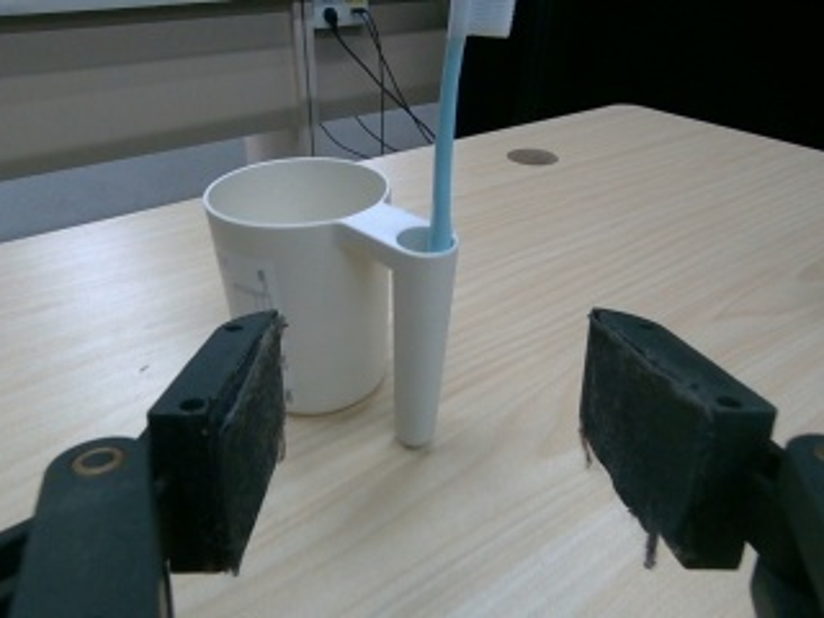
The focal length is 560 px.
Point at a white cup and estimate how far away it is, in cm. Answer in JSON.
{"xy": [299, 287], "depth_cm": 21.4}
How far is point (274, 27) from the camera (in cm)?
152.3
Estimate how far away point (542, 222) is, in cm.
42.4
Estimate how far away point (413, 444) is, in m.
0.238
